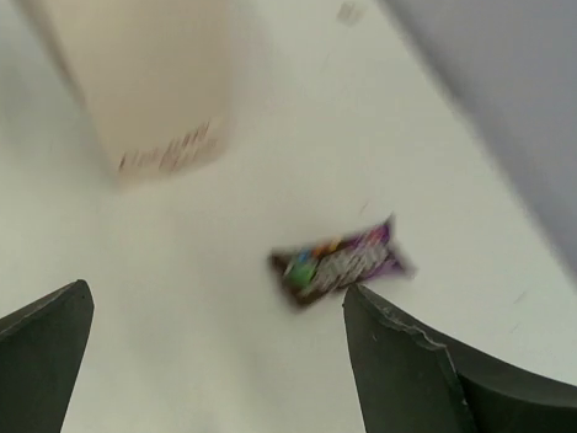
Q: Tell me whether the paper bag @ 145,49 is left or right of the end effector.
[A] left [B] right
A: [A]
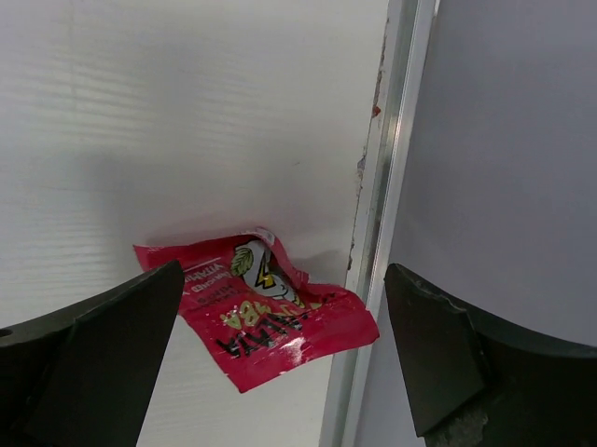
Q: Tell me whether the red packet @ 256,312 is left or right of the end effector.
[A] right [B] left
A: [B]
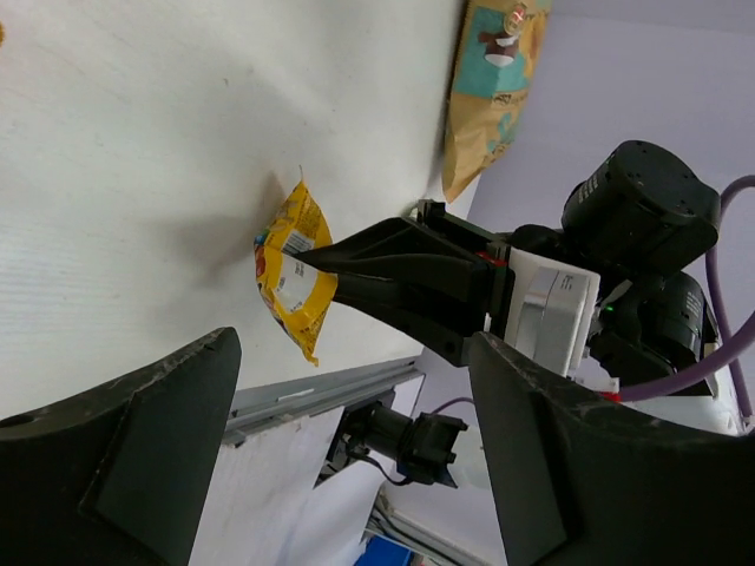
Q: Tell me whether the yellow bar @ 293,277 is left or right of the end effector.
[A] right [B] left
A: [B]
